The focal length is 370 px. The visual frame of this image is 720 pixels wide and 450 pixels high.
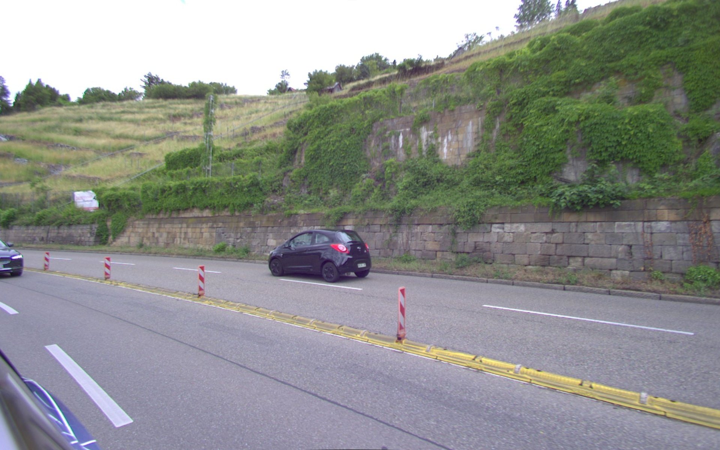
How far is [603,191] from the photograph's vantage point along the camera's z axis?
9158 mm

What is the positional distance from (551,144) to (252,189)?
13.4m

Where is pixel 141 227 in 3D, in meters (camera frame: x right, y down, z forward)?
(-13.21, 0.19, 23.20)

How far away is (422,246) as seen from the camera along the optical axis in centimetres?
1242

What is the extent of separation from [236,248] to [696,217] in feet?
55.2

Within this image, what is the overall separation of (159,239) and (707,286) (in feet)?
77.6

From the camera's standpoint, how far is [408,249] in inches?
503

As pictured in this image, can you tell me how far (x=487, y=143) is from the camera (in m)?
13.0

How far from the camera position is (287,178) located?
1851cm

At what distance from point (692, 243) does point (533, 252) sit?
10.5ft

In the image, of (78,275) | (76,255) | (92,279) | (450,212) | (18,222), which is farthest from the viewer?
(18,222)

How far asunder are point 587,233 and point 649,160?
2289 millimetres

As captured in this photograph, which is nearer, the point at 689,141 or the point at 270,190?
the point at 689,141

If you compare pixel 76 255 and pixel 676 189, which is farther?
pixel 76 255

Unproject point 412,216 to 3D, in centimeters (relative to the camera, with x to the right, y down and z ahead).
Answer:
(198, -25, 1278)

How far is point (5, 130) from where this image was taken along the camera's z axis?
61.6m

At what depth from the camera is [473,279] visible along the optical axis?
10422 mm

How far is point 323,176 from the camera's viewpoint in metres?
17.5

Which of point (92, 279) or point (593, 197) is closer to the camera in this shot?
point (593, 197)

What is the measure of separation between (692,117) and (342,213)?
10673 millimetres

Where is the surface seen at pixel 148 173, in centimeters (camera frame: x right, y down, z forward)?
(-1713, -409, 3114)

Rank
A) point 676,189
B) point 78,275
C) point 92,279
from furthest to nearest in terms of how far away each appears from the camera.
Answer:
point 78,275 → point 92,279 → point 676,189

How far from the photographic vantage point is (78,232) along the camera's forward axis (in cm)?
2664
